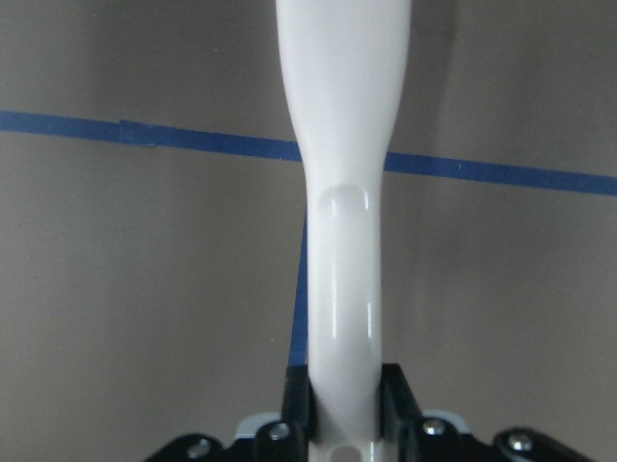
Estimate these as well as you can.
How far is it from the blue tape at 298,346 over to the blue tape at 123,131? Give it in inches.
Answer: around 6.0 inches
